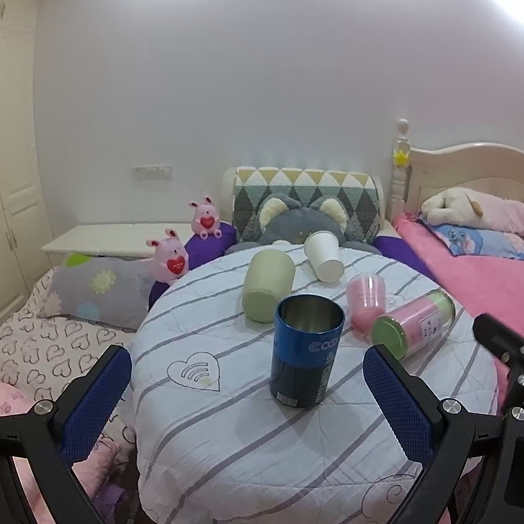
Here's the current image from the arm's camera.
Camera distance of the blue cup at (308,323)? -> Roughly 282 millimeters from the viewpoint.
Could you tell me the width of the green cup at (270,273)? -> I'd estimate 70 millimeters.
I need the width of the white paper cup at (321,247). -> Roughly 59 millimeters.
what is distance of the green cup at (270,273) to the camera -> 413 millimeters from the camera.
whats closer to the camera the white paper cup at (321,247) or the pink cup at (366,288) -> That's the pink cup.
